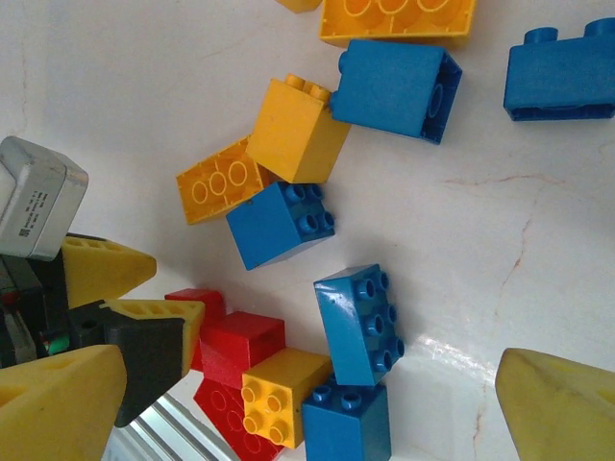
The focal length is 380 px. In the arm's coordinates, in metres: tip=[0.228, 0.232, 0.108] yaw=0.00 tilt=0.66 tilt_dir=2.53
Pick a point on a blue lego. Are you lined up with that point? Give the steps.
Blue lego: pixel (359, 317)
Spot straight below the gripper: (422, 285)
Offset right in the picture ~ -0.018 m
Offset up in the picture ~ -0.010 m
Picture right, in the arm's axes = (cos(yaw), sin(yaw)) = (cos(0.00), sin(0.00)) = (1.000, 0.000)
Picture up, in the arm's axes = (-sin(yaw), cos(yaw)) = (0.000, 1.000)
Move = offset right * picture right + offset up * picture up = -0.018 * (1.000, 0.000) + (-0.010) * (0.000, 1.000) = (-0.018, -0.010) m
New position = tip + move = (0.228, 0.232) + (-0.018, -0.010) = (0.210, 0.222) m
Length of the move = sqrt((-0.018)**2 + (-0.010)**2) = 0.021 m
Lined up (within 0.02 m)? 0.021 >= 0.02, so no
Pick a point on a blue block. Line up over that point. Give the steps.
Blue block: pixel (398, 86)
Spot straight below the gripper: (422, 285)
Offset right in the picture ~ -0.003 m
Offset up in the picture ~ 0.082 m
Picture right, in the arm's axes = (cos(yaw), sin(yaw)) = (cos(0.00), sin(0.00)) = (1.000, 0.000)
Picture up, in the arm's axes = (-sin(yaw), cos(yaw)) = (0.000, 1.000)
Move = offset right * picture right + offset up * picture up = -0.003 * (1.000, 0.000) + 0.082 * (0.000, 1.000) = (-0.003, 0.082) m
New position = tip + move = (0.228, 0.232) + (-0.003, 0.082) = (0.225, 0.314) m
Length of the move = sqrt((-0.003)**2 + 0.082**2) = 0.082 m
Lined up before the move (within 0.02 m)? 0.082 >= 0.02, so no
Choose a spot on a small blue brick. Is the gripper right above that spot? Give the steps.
Small blue brick: pixel (347, 427)
Spot straight below the gripper: (422, 285)
Offset right in the picture ~ -0.022 m
Offset up in the picture ~ -0.063 m
Picture right, in the arm's axes = (cos(yaw), sin(yaw)) = (cos(0.00), sin(0.00)) = (1.000, 0.000)
Picture up, in the arm's axes = (-sin(yaw), cos(yaw)) = (0.000, 1.000)
Move = offset right * picture right + offset up * picture up = -0.022 * (1.000, 0.000) + (-0.063) * (0.000, 1.000) = (-0.022, -0.063) m
New position = tip + move = (0.228, 0.232) + (-0.022, -0.063) = (0.206, 0.169) m
Length of the move = sqrt((-0.022)**2 + (-0.063)**2) = 0.067 m
Lined up (within 0.02 m)? 0.067 >= 0.02, so no
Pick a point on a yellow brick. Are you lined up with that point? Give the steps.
Yellow brick: pixel (276, 384)
Spot straight below the gripper: (422, 285)
Offset right in the picture ~ -0.057 m
Offset up in the picture ~ -0.050 m
Picture right, in the arm's axes = (cos(yaw), sin(yaw)) = (cos(0.00), sin(0.00)) = (1.000, 0.000)
Picture up, in the arm's axes = (-sin(yaw), cos(yaw)) = (0.000, 1.000)
Move = offset right * picture right + offset up * picture up = -0.057 * (1.000, 0.000) + (-0.050) * (0.000, 1.000) = (-0.057, -0.050) m
New position = tip + move = (0.228, 0.232) + (-0.057, -0.050) = (0.171, 0.182) m
Length of the move = sqrt((-0.057)**2 + (-0.050)**2) = 0.076 m
Lined up (within 0.02 m)? 0.076 >= 0.02, so no
